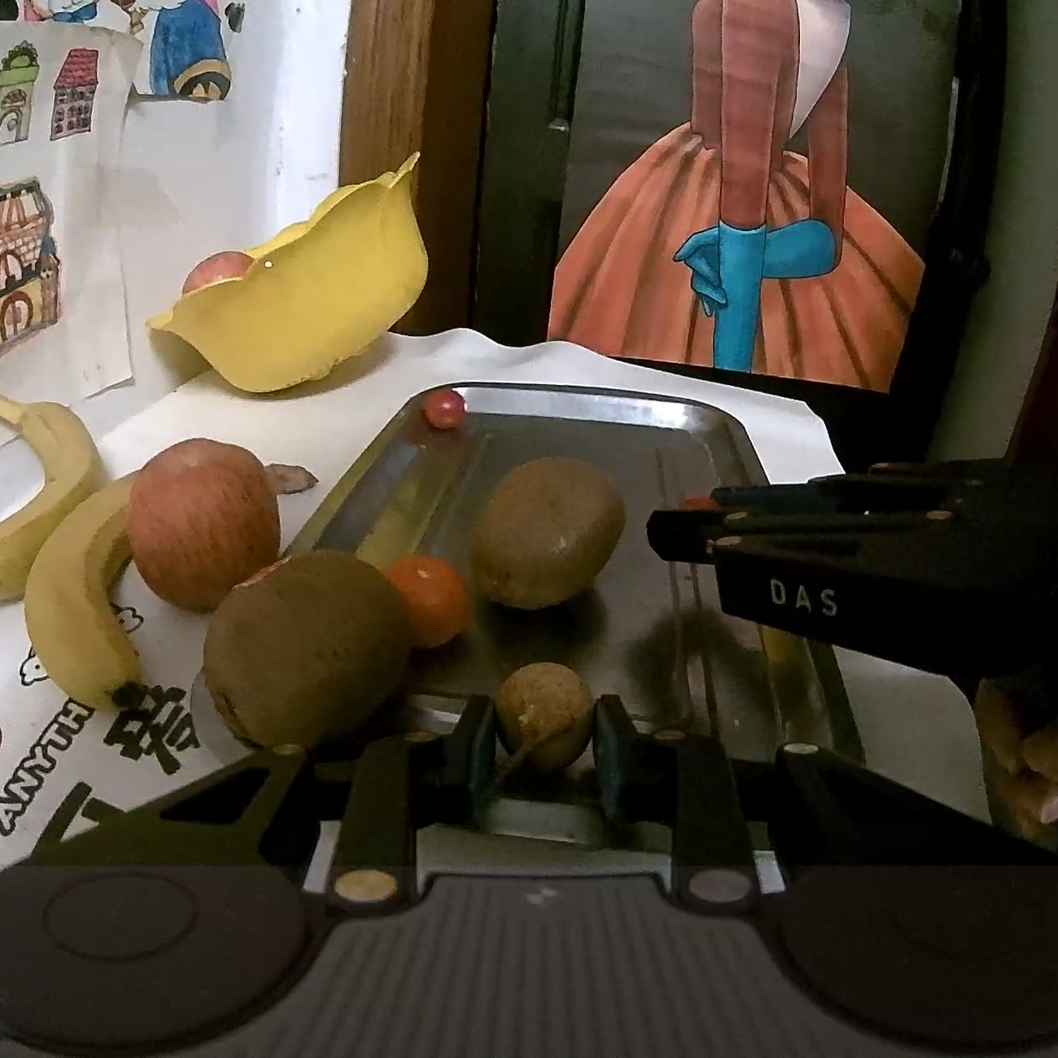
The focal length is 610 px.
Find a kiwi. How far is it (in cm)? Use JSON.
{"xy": [548, 531], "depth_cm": 20.5}
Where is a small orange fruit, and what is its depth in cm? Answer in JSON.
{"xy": [429, 599], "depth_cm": 19.3}
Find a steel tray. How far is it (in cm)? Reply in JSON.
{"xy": [710, 416], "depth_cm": 36.3}
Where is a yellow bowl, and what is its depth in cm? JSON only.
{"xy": [311, 310], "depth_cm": 31.7}
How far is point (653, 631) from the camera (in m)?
0.221
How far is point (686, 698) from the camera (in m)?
0.196
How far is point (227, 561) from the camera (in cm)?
19.1
